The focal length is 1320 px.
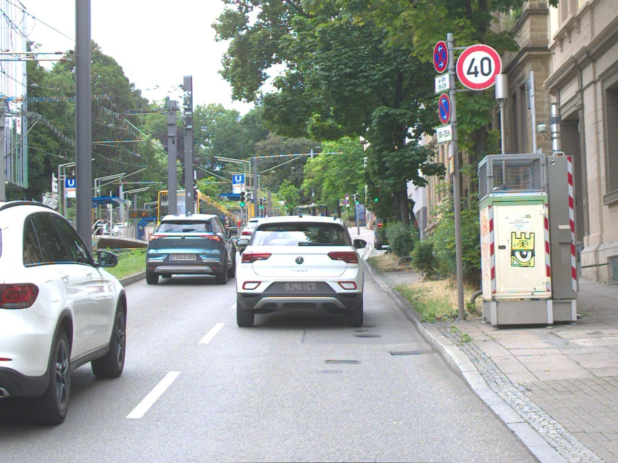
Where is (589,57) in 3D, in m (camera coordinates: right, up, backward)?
(5.44, 3.35, -25.60)

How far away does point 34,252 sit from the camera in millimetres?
9325

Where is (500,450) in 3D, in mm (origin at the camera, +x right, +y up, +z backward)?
(1286, -1462, -8879)

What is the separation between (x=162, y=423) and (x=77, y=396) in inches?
70.6

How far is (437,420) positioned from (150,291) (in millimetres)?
19382

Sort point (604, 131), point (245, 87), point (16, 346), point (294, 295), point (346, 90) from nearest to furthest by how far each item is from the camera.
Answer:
point (16, 346) → point (294, 295) → point (604, 131) → point (346, 90) → point (245, 87)

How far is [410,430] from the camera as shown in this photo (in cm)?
975

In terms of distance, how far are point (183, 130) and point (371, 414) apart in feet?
150

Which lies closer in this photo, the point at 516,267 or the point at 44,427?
the point at 44,427

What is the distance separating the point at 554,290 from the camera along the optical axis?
1562cm

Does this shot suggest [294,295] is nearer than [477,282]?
Yes

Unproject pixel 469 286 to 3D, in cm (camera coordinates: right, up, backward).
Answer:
(256, -88, -2105)

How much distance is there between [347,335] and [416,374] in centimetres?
468

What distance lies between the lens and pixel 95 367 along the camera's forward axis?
1095cm

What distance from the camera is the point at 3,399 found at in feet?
27.5

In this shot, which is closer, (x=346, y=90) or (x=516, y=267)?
(x=516, y=267)

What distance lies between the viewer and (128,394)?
1184 centimetres

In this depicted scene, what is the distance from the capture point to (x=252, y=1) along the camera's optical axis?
3854 cm

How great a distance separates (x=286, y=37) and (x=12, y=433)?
29.5 meters

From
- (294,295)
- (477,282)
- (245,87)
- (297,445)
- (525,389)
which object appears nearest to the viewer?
(297,445)

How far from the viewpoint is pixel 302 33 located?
39964 millimetres

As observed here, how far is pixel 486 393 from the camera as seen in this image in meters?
11.6

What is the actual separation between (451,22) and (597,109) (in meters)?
6.61
